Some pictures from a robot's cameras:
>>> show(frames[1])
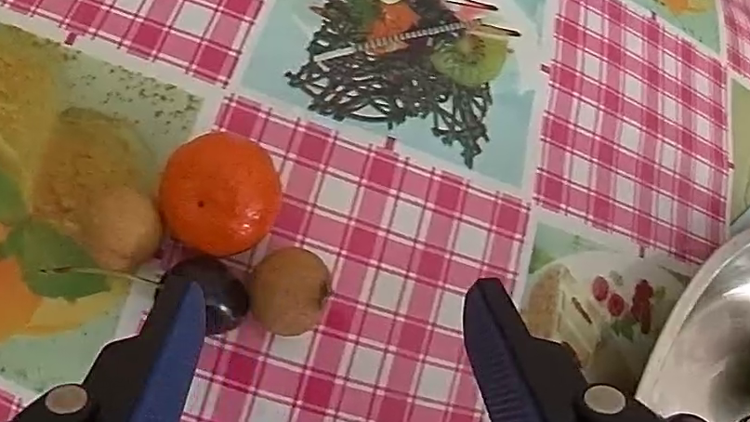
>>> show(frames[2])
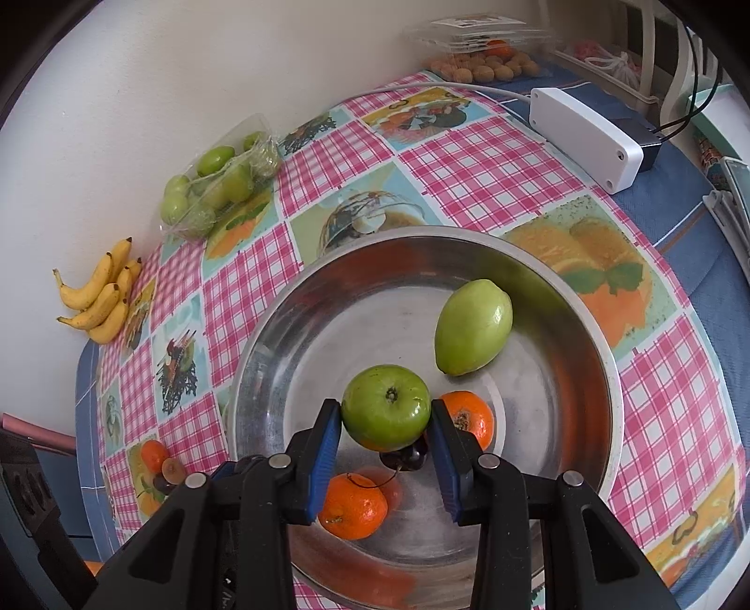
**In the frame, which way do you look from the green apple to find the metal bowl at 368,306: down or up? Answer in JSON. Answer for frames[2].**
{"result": "up"}

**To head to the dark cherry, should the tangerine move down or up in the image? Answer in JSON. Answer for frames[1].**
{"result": "down"}

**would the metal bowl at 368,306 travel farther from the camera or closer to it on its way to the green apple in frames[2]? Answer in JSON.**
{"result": "closer"}

